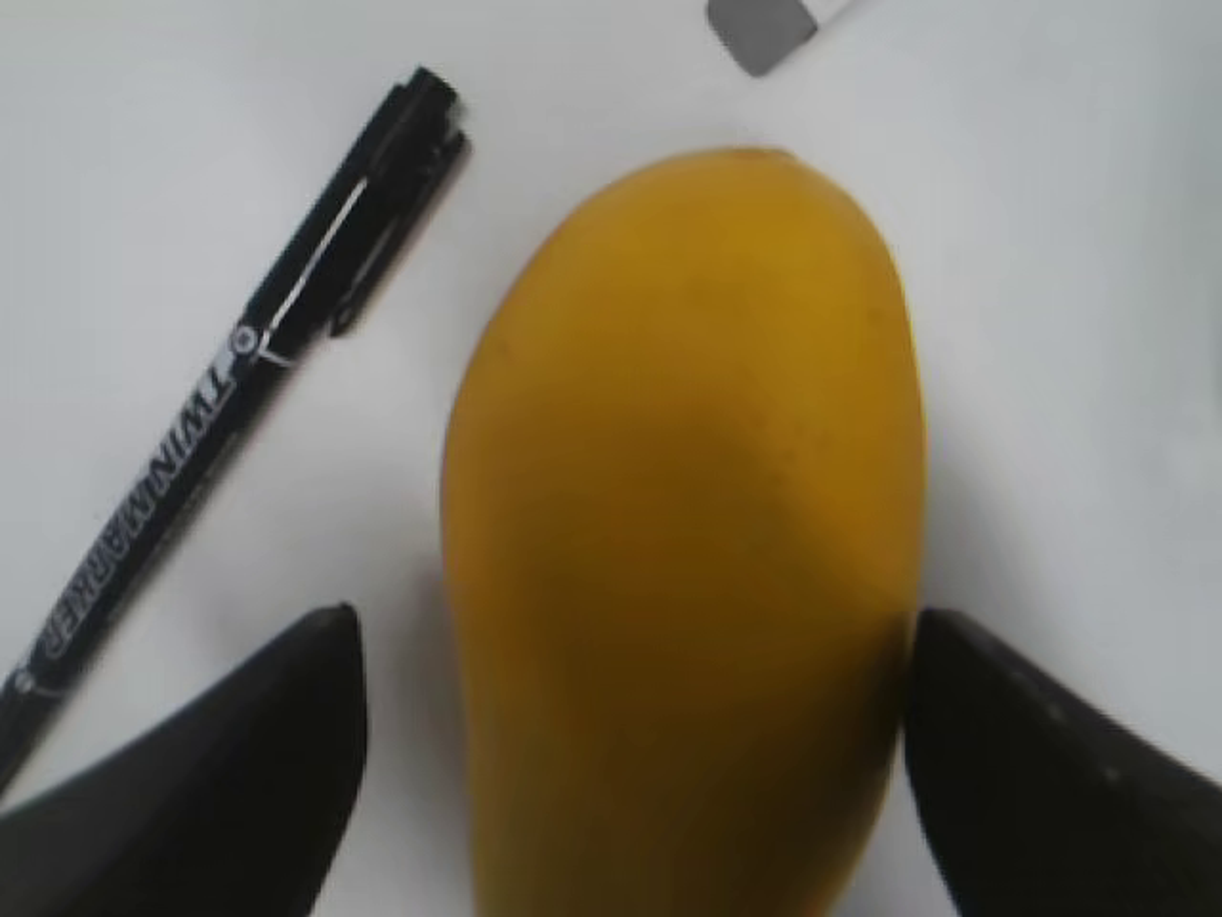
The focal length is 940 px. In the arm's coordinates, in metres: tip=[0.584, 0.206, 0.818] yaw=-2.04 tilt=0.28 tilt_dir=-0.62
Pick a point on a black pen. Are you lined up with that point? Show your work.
Black pen: pixel (316, 291)
Where the gripper would land: (630, 670)
Gap right in the picture ≈ -0.049 m
Gap up in the picture ≈ 0.049 m
Picture right, in the arm's axes = (cos(yaw), sin(yaw)) = (cos(-2.04), sin(-2.04)) = (-0.452, -0.892)
Picture up, in the arm's axes = (-sin(yaw), cos(yaw)) = (0.892, -0.452)
Move = gap right × picture right + gap up × picture up = -0.049 × (-0.452, -0.892) + 0.049 × (0.892, -0.452) = (0.066, 0.022) m
Target = tip + move = (0.584, 0.206) + (0.066, 0.022) = (0.650, 0.228) m
Length of the move = √(0.066² + 0.022²) = 0.070 m
Lined up (within 0.02 m)? 0.070 ≥ 0.02, so no
